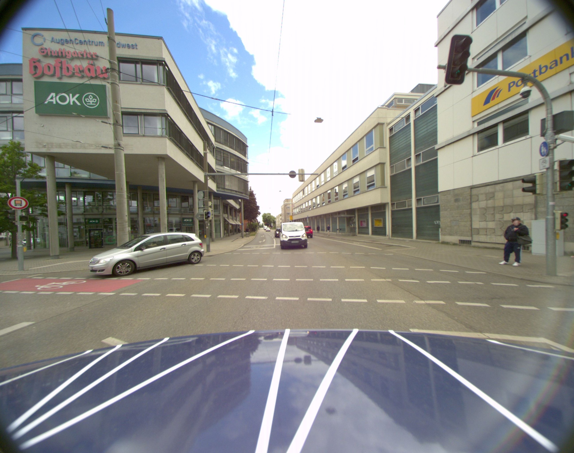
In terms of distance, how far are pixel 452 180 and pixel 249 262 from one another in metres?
13.2

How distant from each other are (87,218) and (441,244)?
34.4 meters

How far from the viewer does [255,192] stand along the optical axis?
54.2 m

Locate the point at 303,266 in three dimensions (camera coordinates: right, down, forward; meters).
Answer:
(0.68, 1.63, 8.65)

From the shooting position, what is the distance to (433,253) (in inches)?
436

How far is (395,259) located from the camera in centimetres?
999

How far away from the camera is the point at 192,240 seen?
9865mm

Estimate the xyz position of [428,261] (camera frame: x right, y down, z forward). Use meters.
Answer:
(6.17, 1.45, 8.84)

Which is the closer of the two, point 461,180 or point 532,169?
point 532,169

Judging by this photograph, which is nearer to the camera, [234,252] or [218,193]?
[234,252]

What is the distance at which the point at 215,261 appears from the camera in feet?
37.0

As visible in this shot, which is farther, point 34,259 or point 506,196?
point 34,259

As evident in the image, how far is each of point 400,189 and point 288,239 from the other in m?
11.8

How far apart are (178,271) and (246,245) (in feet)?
38.8

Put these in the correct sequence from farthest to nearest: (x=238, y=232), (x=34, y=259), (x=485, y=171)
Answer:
(x=238, y=232) → (x=34, y=259) → (x=485, y=171)

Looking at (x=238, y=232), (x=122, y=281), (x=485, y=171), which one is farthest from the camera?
(x=238, y=232)

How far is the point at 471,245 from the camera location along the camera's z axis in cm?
1195

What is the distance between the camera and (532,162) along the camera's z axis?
8835 millimetres

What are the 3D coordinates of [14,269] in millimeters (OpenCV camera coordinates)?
(-14684, 2164, 10814)

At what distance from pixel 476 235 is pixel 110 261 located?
17439mm

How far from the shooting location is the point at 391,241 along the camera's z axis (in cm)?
1838

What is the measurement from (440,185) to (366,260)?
8.43 metres

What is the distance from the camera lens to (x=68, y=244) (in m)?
22.3
